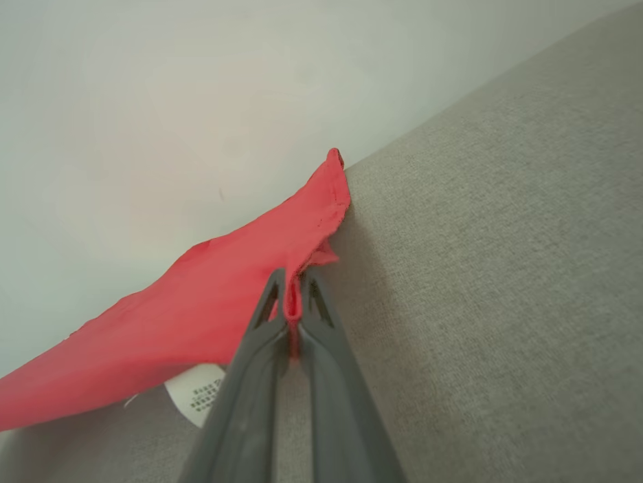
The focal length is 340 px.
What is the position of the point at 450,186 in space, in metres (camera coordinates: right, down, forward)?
(0.085, -0.036, 0.228)

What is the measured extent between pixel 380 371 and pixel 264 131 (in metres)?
0.37

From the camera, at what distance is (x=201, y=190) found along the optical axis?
48.7 centimetres

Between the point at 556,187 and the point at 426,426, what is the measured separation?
0.14 m

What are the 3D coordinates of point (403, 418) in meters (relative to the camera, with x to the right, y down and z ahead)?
(0.035, 0.076, 0.139)

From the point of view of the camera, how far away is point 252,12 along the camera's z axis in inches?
15.11

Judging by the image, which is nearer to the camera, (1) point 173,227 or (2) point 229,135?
(2) point 229,135

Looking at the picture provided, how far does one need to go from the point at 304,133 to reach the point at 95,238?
1.183ft

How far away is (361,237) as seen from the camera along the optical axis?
0.24 meters

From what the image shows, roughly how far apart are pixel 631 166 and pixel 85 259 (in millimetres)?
648

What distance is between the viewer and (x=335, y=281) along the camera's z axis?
0.22 m

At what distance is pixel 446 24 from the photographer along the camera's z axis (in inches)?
16.14

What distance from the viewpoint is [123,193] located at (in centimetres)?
47.6

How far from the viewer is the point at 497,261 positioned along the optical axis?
169mm

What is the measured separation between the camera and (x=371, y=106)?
17.77 inches

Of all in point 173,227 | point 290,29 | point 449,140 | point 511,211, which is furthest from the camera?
point 173,227

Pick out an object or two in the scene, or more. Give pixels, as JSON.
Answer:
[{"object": "white label", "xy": [201, 400]}]

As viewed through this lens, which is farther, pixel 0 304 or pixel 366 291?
pixel 0 304
